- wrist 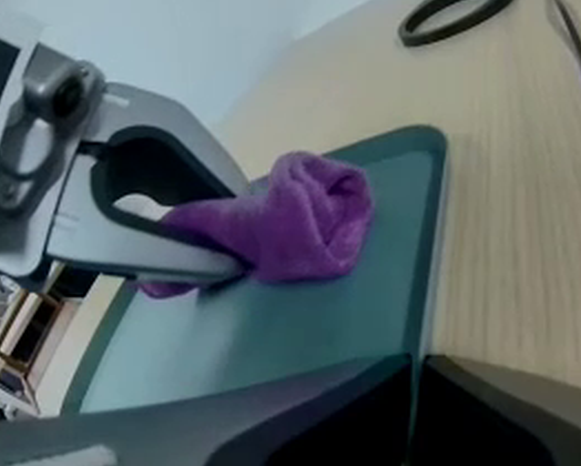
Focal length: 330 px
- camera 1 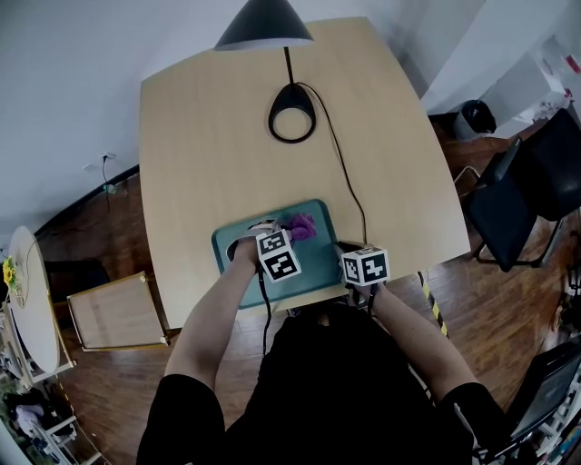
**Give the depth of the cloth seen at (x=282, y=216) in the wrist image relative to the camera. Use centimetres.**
16.4 centimeters.

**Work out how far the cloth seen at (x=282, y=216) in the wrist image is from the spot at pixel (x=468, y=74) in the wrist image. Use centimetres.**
17.1 centimeters.

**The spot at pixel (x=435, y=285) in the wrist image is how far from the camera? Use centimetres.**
12.5 centimeters.

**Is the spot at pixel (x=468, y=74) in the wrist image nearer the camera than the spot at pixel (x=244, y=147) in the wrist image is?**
Yes.

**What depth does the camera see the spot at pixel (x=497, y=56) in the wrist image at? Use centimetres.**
18.9 centimeters.

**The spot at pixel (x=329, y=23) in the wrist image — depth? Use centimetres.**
73.6 centimeters.

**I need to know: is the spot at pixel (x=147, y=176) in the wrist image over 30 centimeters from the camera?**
No.

